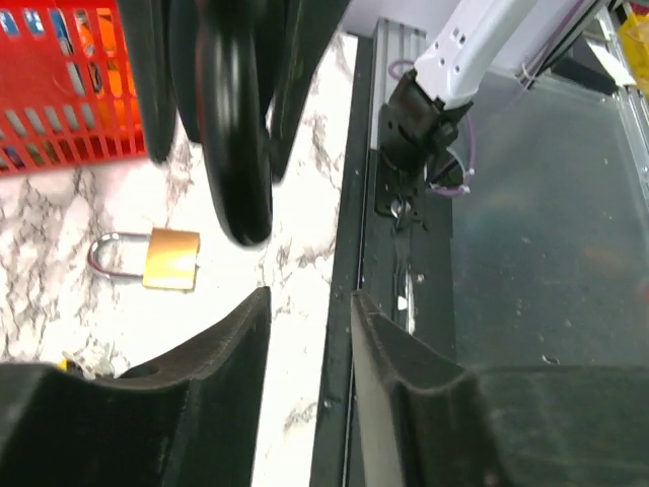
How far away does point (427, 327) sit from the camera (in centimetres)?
47.9

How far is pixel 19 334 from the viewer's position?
0.37m

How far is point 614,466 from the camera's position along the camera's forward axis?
0.094 feet

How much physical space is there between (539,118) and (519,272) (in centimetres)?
33.2

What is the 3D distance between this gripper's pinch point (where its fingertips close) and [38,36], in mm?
308

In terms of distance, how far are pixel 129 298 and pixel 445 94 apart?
39.7cm

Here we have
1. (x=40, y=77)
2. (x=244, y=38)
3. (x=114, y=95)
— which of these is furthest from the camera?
(x=114, y=95)

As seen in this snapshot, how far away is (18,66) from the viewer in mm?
308

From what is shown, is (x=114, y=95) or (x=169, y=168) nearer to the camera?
(x=114, y=95)

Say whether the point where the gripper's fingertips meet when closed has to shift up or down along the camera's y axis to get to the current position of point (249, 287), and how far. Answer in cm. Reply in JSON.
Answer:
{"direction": "down", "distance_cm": 2.5}

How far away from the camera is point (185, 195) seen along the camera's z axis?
47.4cm

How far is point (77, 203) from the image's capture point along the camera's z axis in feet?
1.43

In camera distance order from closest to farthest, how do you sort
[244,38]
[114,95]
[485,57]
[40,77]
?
1. [244,38]
2. [40,77]
3. [114,95]
4. [485,57]

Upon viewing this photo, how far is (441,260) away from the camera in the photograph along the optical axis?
525 millimetres

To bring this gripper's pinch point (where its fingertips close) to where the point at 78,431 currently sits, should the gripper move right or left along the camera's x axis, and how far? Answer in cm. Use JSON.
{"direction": "left", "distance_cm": 2.0}

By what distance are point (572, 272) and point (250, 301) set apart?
0.59 m

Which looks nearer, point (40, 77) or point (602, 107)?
point (40, 77)

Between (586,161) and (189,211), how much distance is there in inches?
26.27

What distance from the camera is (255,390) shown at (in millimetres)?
117

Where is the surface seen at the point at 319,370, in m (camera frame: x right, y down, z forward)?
(-0.008, 0.132, 0.427)

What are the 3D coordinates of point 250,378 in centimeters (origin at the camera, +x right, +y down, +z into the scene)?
(-2.1, 3.7, 11.1)

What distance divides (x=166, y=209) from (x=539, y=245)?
51.6cm

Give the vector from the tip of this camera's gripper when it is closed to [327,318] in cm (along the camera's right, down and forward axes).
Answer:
(0.6, 6.1, 30.5)

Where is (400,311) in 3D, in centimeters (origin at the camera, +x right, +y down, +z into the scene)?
(8.8, 7.7, 48.1)

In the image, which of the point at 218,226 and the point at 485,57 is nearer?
the point at 485,57

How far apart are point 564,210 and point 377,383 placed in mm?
669

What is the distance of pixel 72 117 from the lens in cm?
37.8
